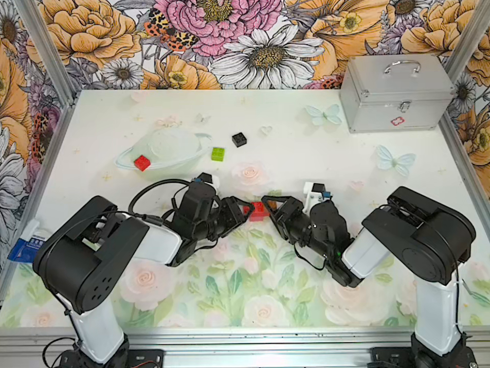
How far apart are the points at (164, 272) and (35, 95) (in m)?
0.615
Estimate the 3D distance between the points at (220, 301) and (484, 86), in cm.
89.3
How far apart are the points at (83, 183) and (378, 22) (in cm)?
91.0
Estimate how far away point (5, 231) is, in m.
0.943
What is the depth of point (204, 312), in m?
0.830
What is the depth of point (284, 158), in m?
1.082
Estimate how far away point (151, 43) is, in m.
1.132
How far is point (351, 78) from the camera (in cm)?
110.6
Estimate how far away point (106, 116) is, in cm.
120.2
